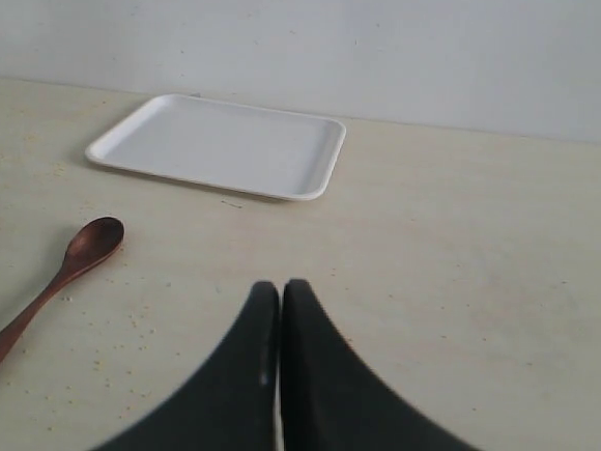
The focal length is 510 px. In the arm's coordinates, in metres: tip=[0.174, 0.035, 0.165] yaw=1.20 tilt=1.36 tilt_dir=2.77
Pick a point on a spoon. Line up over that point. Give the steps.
Spoon: pixel (98, 238)
Where the gripper would land: below the image
Gap right in the image: about -0.146 m
Gap up in the image: about 0.245 m
Image right, in the arm's axes = (cos(yaw), sin(yaw)) = (cos(1.20), sin(1.20)) = (0.362, 0.932)
Image up, in the arm's axes = (-sin(yaw), cos(yaw)) = (-0.932, 0.362)
Move = gap right * image right + gap up * image up = -0.146 * (0.362, 0.932) + 0.245 * (-0.932, 0.362) = (-0.281, -0.047) m
Target = tip + move = (0.174, 0.035) + (-0.281, -0.047) = (-0.107, -0.012) m
Length of the move = sqrt((-0.281)^2 + (-0.047)^2) = 0.285 m
Lined up to begin with (within 0.02 m)? 0.285 >= 0.02, so no
